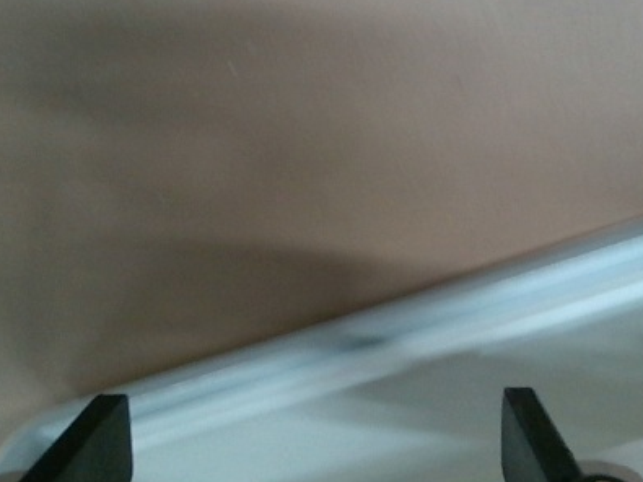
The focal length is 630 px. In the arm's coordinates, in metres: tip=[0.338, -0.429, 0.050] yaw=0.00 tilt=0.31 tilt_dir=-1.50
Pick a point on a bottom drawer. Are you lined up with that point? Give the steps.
Bottom drawer: pixel (485, 373)
Spot straight below the gripper: (325, 286)
Gap right in the picture ~ 0.054 m
Gap up in the picture ~ -0.029 m
Picture right, in the arm's axes = (cos(yaw), sin(yaw)) = (cos(0.00), sin(0.00)) = (1.000, 0.000)
Picture up, in the arm's axes = (-sin(yaw), cos(yaw)) = (0.000, 1.000)
Move = gap right * picture right + gap up * picture up = 0.054 * (1.000, 0.000) + (-0.029) * (0.000, 1.000) = (0.054, -0.029) m
Goal = tip + move = (0.338, -0.429) + (0.054, -0.029) = (0.392, -0.458) m
Length of the move = sqrt(0.054**2 + (-0.029)**2) = 0.061 m
Lined up (within 0.02 m)? 0.061 >= 0.02, so no
